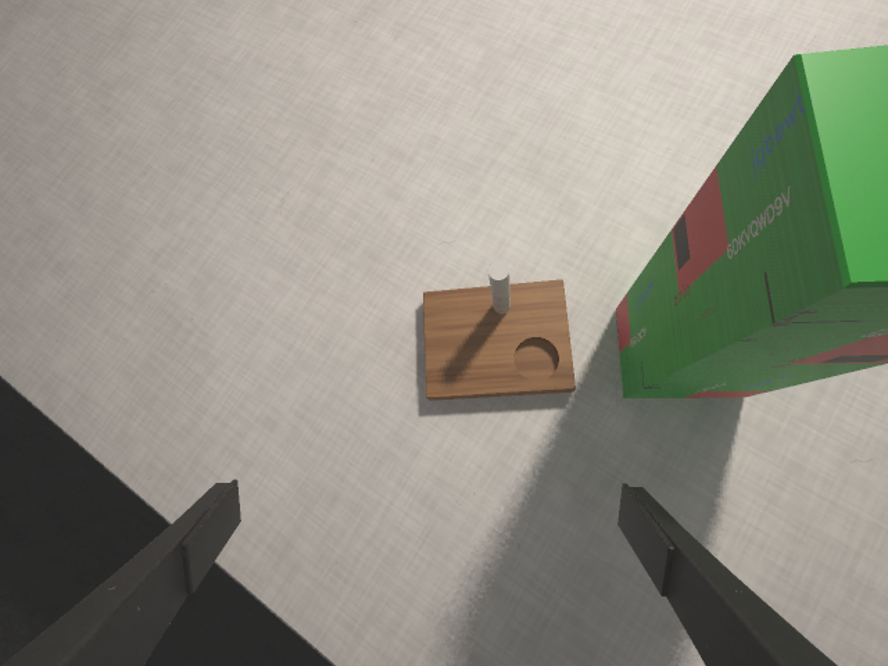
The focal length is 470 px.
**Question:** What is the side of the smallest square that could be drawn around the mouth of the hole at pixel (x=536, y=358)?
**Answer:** Roughly 2.3 cm.

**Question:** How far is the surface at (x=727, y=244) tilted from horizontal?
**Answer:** Roughly 90 degrees.

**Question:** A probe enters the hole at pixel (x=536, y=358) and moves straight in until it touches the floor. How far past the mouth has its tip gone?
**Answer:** Roughly 0.6 cm.

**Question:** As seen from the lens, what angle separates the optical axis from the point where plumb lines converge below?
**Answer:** Roughly 17 degrees.

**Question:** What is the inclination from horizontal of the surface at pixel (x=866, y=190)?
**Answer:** Roughly 0 degrees.

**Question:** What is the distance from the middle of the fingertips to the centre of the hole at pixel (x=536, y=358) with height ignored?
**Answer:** Roughly 7.0 cm.

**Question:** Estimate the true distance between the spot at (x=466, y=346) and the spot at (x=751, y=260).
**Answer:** Roughly 15.3 cm.

